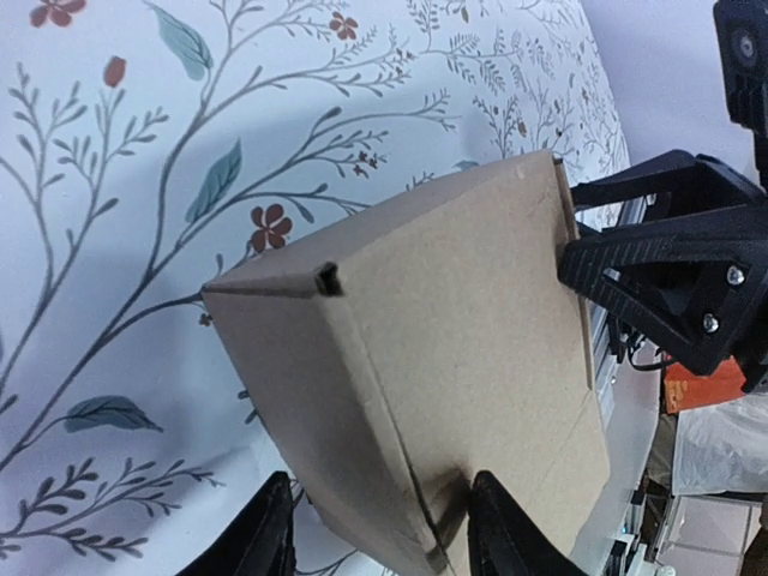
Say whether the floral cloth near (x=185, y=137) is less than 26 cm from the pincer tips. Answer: yes
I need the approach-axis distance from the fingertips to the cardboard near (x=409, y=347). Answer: 0.7 cm
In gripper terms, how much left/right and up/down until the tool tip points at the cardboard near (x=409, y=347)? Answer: right: 0.6 cm and up: 4.0 cm
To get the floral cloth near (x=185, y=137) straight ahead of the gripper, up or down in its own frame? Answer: up
